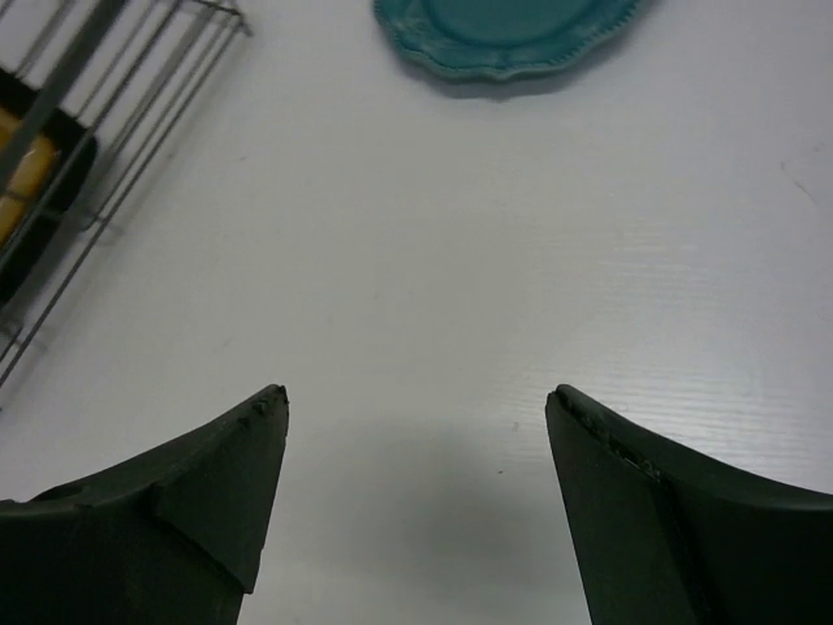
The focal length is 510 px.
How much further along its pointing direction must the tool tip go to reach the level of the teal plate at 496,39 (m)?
0.275 metres
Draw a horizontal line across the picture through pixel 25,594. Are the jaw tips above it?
yes
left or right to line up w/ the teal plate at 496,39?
right
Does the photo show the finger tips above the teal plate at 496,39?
no
